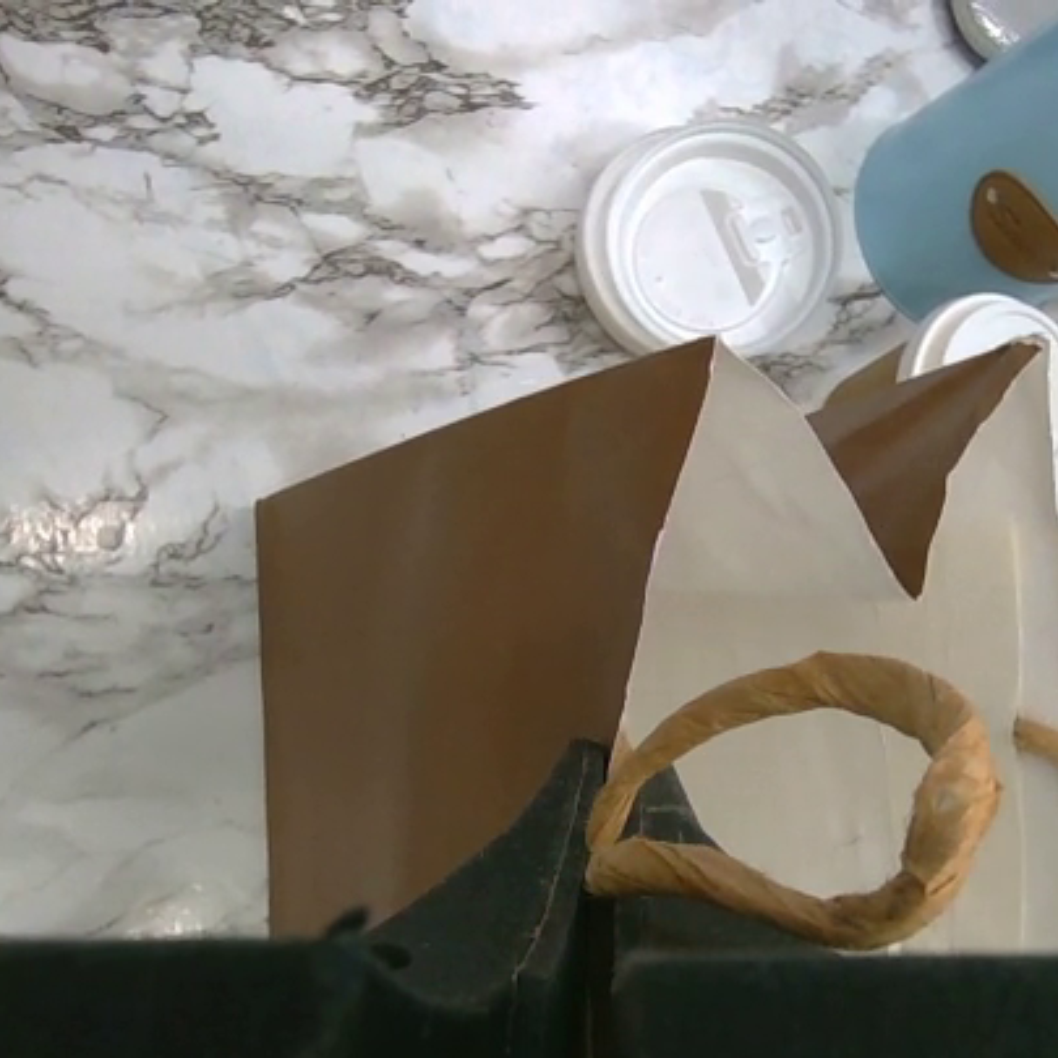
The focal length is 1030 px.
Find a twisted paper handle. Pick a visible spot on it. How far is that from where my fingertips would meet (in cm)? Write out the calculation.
Where the fingertips would meet: at (618, 768), depth ~ 14.9 cm
Twisted paper handle: at (954, 803), depth ~ 7.5 cm
Ahead = object depth - fingertip depth = 7.5 - 14.9 = -7.4 cm
Right of the fingertips ~ 2.8 cm
Down from the fingertips ~ -0.7 cm
Total distance = sqrt(ahead**2 + right**2 + down**2) = sqrt((-7.4)**2 + 2.8**2 + (-0.7)**2) = 7.9 cm
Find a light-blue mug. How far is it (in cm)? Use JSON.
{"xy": [1030, 184], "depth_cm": 39.7}
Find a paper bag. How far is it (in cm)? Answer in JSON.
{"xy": [531, 576], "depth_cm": 17.9}
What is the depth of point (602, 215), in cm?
39.5
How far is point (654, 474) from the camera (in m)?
0.153
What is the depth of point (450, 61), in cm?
40.1
